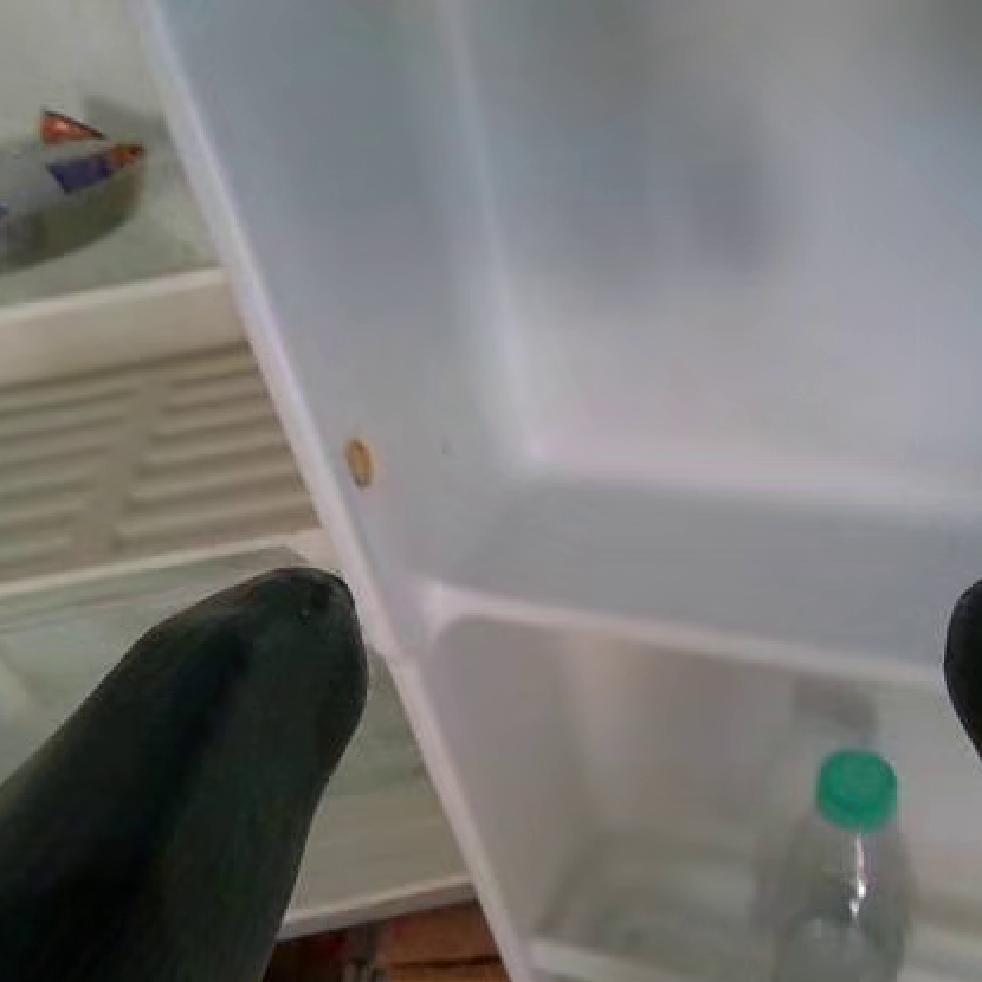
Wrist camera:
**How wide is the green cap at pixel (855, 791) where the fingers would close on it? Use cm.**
It measures about 2.8 cm.

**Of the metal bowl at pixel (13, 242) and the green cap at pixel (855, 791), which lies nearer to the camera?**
The green cap, it seems.

